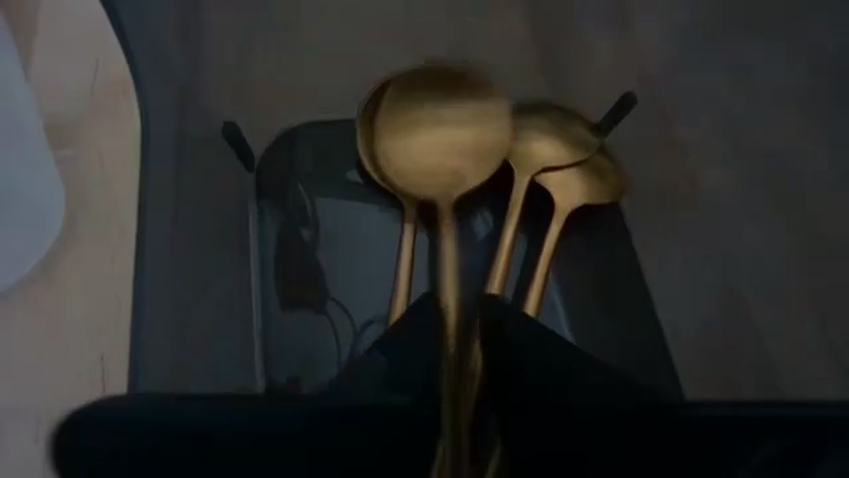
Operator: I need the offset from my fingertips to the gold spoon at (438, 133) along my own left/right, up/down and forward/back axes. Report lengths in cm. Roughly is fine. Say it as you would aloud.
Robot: Left one centimetre, up four centimetres, forward three centimetres.
